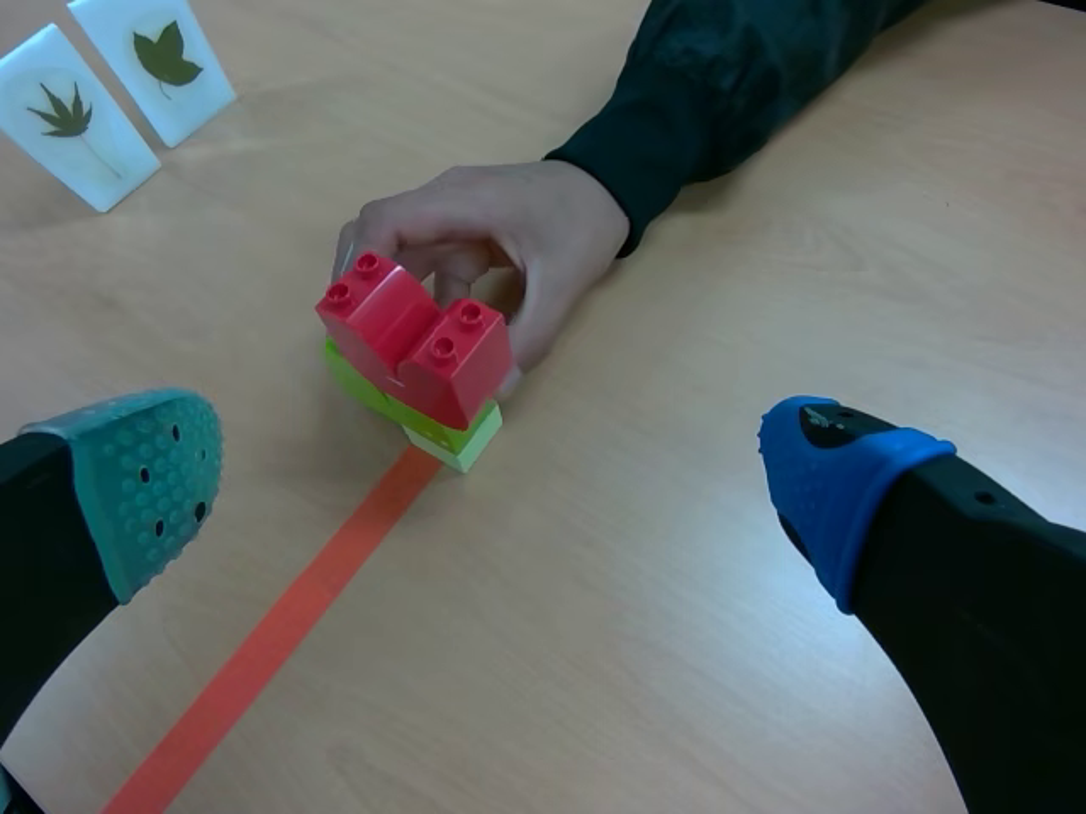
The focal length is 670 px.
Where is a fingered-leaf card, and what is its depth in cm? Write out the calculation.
Position in the image: (75, 116)
Opposite edges: (28, 154), (108, 94)
Size in the image = √((108 − 28)² + (154 − 94)²) = 100 px
Actual size ≈ 5.6 cm
Depth = focal length × actual size ÷ size in the image = 670 × 5.6 ÷ 100 = 37.5 cm
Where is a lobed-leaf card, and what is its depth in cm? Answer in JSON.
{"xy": [165, 56], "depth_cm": 40.6}
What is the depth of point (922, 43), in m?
0.441
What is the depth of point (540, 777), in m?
0.254
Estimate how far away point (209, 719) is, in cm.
27.2
